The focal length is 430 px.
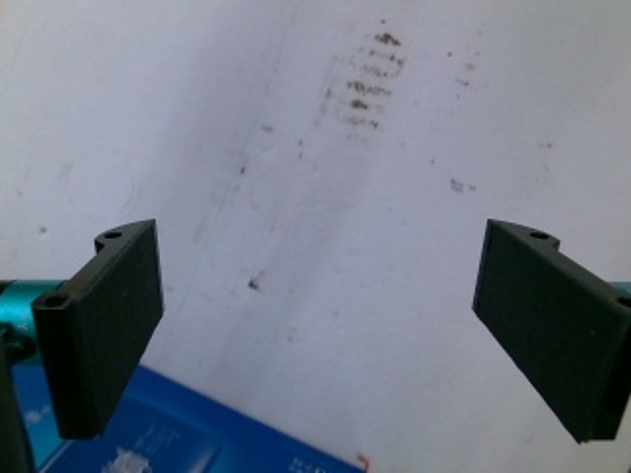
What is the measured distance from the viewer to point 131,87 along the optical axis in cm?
28.2

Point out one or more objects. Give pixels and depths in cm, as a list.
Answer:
- stained sheet (338, 227): 27.8 cm

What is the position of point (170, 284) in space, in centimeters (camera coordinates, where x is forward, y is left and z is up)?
(28.2, 9.8, -3.3)

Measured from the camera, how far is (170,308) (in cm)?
28.2

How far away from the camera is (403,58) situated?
27.6 centimetres

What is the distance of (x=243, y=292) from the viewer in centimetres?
28.1

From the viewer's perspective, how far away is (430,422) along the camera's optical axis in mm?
278

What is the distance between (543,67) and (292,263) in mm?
197

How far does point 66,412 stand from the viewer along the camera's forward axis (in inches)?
2.72

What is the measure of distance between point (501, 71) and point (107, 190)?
26.8 centimetres

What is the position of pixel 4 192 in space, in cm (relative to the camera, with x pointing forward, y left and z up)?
(28.5, 22.0, 3.2)

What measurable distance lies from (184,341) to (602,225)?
0.901 feet

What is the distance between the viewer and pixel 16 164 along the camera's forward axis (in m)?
0.285

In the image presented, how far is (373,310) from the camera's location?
0.278 m

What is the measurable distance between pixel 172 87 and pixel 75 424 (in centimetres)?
25.5
